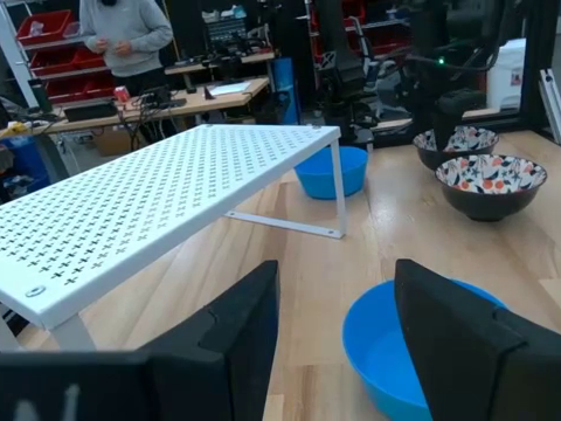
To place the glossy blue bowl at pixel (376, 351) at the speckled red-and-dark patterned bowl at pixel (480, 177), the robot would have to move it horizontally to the right in the image.
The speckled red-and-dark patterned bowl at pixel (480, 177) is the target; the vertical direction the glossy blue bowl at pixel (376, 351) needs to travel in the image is up.
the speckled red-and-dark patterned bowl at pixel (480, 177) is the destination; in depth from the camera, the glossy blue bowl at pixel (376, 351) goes farther
